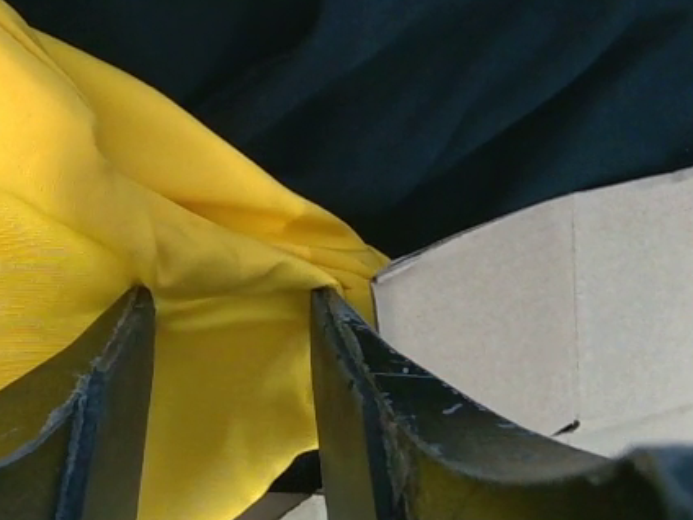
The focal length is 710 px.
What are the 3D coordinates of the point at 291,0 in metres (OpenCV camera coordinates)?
(-0.011, -0.050, 0.134)

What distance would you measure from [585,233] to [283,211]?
2.92 inches

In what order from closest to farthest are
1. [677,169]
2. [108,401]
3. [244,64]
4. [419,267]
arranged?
[108,401] → [244,64] → [419,267] → [677,169]

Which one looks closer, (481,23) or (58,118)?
(58,118)

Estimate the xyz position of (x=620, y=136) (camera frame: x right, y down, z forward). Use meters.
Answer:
(0.061, -0.028, 0.171)

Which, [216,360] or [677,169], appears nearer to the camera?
[216,360]

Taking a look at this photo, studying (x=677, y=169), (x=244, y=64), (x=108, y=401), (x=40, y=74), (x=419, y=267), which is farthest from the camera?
(x=677, y=169)

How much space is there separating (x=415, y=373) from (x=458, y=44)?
0.077m

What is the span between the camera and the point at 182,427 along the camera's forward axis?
0.140 m

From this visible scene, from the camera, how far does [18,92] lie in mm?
109

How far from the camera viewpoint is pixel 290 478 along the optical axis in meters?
0.167

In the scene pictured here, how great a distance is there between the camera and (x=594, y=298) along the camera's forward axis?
0.177 m

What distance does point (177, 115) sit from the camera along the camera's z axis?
0.421 ft

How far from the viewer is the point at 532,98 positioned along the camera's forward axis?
6.31 inches

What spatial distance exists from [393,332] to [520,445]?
0.261ft

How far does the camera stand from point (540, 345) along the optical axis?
0.174 meters

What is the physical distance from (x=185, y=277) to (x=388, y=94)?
56 mm

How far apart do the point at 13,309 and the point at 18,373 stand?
1.4 cm

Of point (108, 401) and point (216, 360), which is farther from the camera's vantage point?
point (216, 360)

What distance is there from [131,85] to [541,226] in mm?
96

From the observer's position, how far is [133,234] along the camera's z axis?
125 mm

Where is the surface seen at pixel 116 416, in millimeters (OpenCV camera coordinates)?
(-31, 21, 93)

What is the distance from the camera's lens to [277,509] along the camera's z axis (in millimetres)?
168
